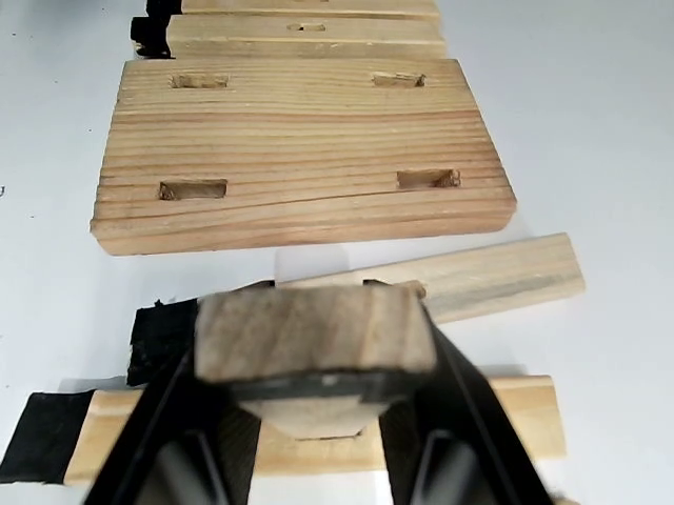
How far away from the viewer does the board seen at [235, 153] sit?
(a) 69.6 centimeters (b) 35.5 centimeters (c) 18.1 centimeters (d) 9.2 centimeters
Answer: c
